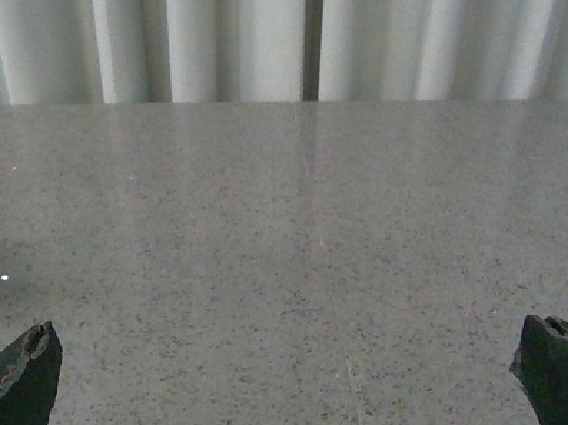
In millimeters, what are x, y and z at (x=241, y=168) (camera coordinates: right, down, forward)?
(-41, -41, 529)

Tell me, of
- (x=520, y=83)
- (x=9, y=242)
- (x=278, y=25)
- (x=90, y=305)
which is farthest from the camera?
(x=520, y=83)

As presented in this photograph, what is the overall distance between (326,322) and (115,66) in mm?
459

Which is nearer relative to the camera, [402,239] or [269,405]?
[269,405]

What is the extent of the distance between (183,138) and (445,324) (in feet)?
1.112

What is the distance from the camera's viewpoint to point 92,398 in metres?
0.287

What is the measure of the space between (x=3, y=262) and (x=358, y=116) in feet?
1.352

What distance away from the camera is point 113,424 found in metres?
0.274

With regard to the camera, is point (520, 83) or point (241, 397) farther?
point (520, 83)

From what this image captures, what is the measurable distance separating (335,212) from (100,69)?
0.399m

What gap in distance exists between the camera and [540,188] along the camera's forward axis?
51.5 cm

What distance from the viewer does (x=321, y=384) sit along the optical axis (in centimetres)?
30.6

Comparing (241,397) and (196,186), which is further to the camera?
(196,186)

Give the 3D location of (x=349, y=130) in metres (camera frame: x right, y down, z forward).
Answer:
(0.068, -0.086, 0.613)

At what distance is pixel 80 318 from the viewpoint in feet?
1.113

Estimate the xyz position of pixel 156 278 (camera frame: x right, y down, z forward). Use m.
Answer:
(-0.086, 0.044, 0.377)

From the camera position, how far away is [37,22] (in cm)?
64.5

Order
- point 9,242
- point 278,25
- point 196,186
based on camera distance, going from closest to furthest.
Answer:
point 9,242
point 196,186
point 278,25

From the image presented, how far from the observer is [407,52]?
0.709 meters

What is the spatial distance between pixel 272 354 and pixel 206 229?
140mm

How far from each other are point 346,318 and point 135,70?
466 mm

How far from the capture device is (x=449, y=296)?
377mm

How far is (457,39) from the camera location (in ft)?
2.261
